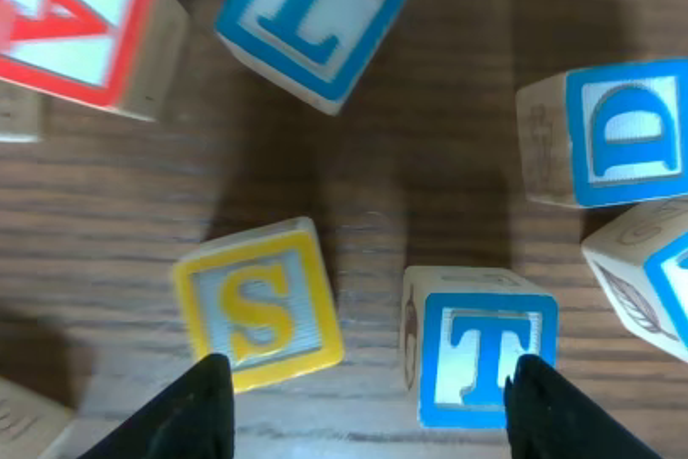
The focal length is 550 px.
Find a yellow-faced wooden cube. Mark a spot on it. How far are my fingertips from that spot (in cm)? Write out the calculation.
Where the fingertips would meet: at (360, 387), depth ≈ 9.5 cm
Yellow-faced wooden cube: at (251, 278), depth ≈ 11.5 cm
Ahead = object depth - fingertip depth = 11.5 - 9.5 = 2.0 cm
Right of the fingertips ≈ -2.3 cm
Down from the fingertips ≈ -1.6 cm
Straight-line distance = √(ahead² + right² + down²) = √(2.0² + (-2.3)² + (-1.6)²) = 3.4 cm
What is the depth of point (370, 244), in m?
0.147
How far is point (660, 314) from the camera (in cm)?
12.8
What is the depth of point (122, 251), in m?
0.142
